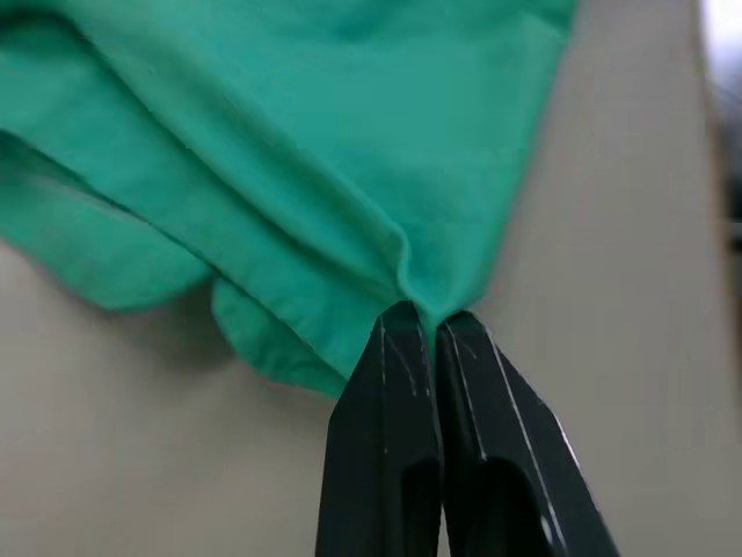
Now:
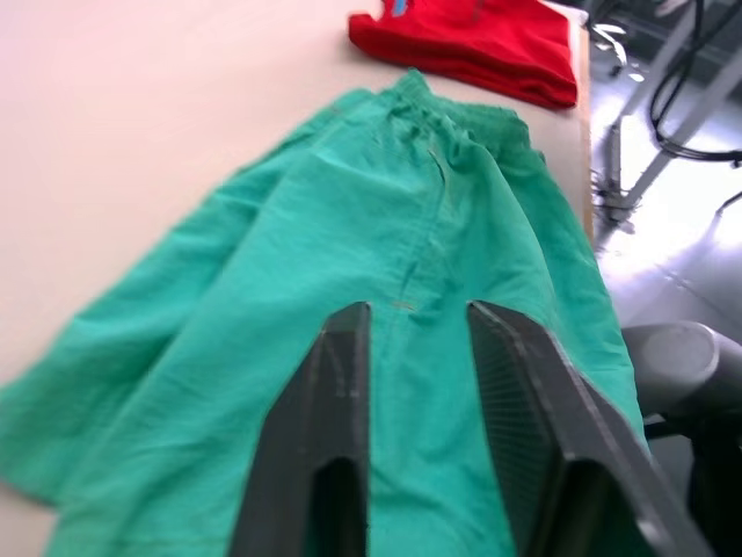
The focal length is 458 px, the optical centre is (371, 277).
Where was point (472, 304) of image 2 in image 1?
on the gripper
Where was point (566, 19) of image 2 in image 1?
out of view
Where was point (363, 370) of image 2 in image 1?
on the gripper
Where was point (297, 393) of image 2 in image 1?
on the gripper
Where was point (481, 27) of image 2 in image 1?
out of view
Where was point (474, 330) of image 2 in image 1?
on the gripper
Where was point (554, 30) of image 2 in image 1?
out of view
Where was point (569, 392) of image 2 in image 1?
on the gripper
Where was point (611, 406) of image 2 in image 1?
on the gripper
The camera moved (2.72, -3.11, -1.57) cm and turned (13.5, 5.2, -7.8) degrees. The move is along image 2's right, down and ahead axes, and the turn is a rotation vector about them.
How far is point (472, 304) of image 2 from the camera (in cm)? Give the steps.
Match in image 1: it moves with the camera, so can't triangulate
Depth by eye ~ 9.7 cm
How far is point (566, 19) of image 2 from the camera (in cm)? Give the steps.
Match in image 1: out of view, so can't triangulate
Depth by eye ~ 51.6 cm
